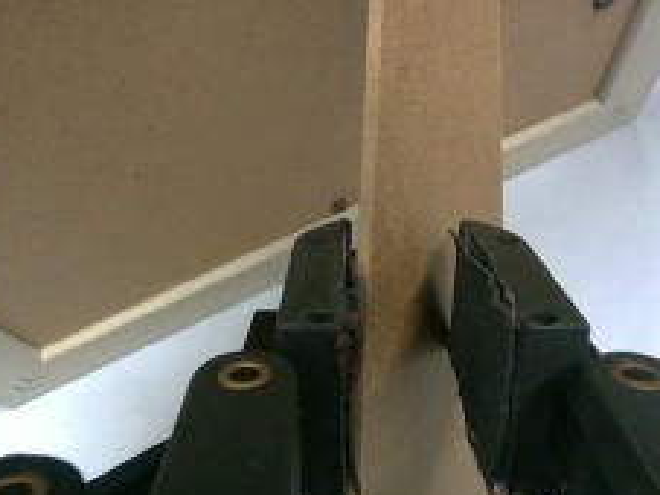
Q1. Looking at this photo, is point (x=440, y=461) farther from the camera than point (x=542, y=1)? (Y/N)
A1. N

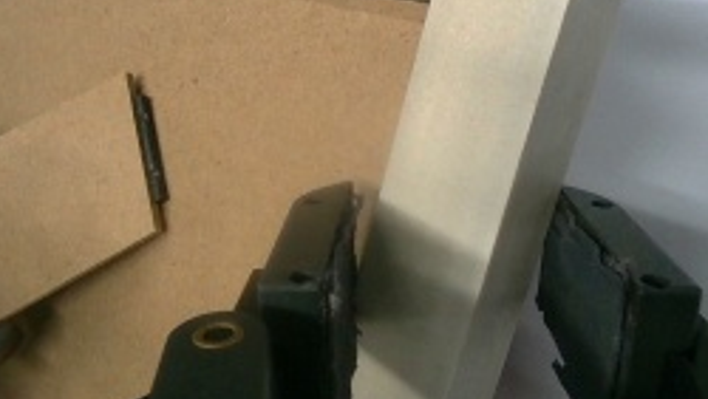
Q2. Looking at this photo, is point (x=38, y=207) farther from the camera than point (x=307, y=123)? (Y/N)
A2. Y

